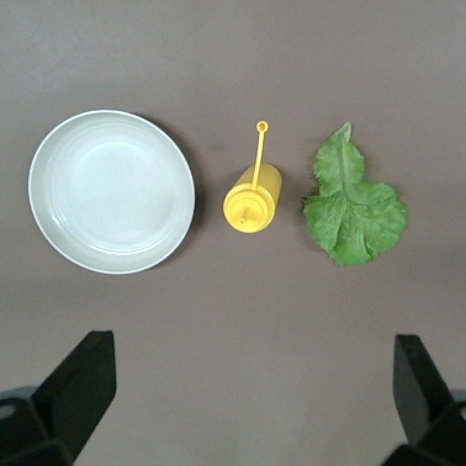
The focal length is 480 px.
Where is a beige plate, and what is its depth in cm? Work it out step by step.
Position in the image: (112, 190)
Edge pixels: (28, 192), (195, 192)
Apparent size = 195 - 28 = 167 px
True size ~ 20.0 cm
Distance from the camera = focal length * true size / apparent size = 480 * 20.0 / 167 = 57.5 cm
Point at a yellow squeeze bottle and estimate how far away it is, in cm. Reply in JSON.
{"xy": [250, 200], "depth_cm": 43.0}
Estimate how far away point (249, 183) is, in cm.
46.1
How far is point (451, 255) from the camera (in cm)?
59.1
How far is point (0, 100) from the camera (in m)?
0.574
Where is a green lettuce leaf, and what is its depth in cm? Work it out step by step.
Position in the image: (353, 200)
Edge pixels: (315, 158), (380, 253)
Apparent size = sqrt((380 - 315)**2 + (253 - 158)**2) = 115 px
True size ~ 14.2 cm
Distance from the camera = focal length * true size / apparent size = 480 * 14.2 / 115 = 59.3 cm
